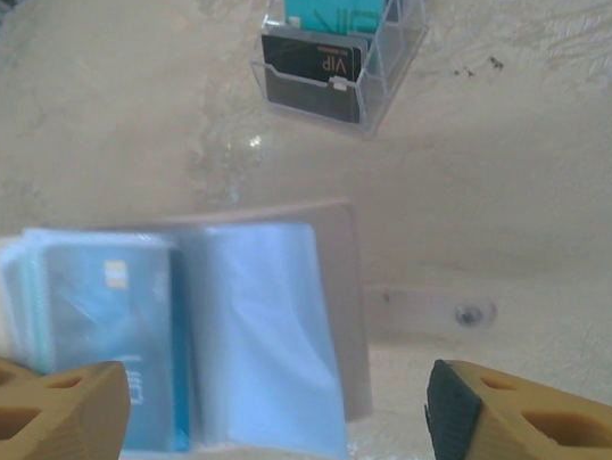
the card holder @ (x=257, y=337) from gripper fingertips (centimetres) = 7.6
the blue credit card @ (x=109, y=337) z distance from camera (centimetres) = 17.3
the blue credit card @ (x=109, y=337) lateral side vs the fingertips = left
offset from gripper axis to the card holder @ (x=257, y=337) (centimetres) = 0.9 left and 4.3 down
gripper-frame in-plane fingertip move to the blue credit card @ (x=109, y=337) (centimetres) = 6.6 left and 4.6 down
